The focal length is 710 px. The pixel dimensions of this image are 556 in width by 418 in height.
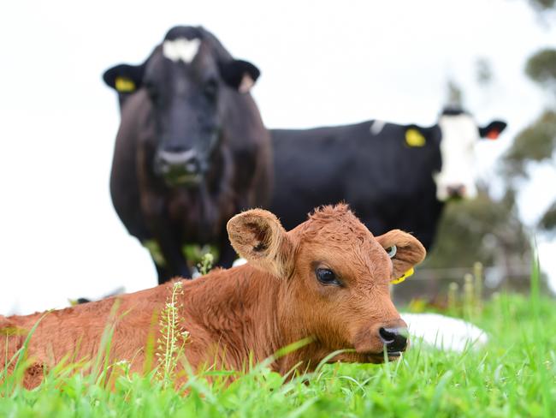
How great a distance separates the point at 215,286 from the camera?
396 centimetres

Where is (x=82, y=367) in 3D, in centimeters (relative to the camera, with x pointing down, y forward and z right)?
(73, 327, -90)

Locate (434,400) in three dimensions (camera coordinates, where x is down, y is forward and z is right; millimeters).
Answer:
(629, 2324, 514)

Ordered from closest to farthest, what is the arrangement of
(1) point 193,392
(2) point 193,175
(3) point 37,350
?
(1) point 193,392
(3) point 37,350
(2) point 193,175

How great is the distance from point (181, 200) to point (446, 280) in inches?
944

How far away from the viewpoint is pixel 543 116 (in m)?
32.3

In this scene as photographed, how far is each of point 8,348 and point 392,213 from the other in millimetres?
8511

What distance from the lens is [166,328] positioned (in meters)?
3.65

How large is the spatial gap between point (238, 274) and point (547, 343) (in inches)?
105

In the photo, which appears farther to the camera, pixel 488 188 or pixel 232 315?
pixel 488 188

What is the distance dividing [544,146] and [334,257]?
3141 cm

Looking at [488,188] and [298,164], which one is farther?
[488,188]

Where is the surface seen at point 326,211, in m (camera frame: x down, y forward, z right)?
(0.01, 3.86, 0.26)

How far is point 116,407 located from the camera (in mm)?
2625

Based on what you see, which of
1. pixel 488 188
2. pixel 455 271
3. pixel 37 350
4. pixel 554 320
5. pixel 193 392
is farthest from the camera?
pixel 488 188

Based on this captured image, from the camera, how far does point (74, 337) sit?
11.9 feet

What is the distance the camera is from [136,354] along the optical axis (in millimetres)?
3484

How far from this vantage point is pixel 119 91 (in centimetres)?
867

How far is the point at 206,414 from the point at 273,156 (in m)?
9.20

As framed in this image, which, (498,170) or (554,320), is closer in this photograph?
(554,320)

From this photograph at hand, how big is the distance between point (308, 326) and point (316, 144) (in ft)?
27.6

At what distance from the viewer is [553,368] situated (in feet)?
10.1

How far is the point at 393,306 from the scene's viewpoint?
343 cm
